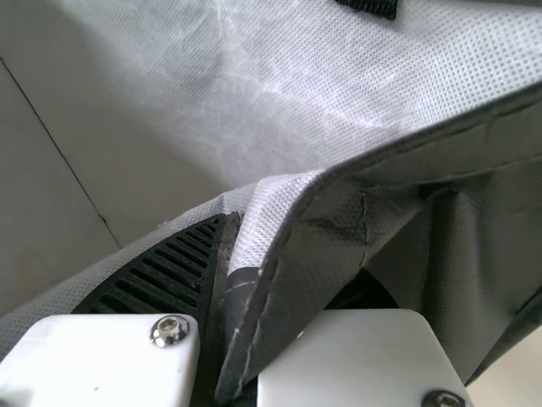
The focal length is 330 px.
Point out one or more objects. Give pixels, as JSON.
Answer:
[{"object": "gray bag", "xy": [293, 247]}]

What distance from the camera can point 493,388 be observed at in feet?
0.937

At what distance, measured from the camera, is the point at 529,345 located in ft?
0.983
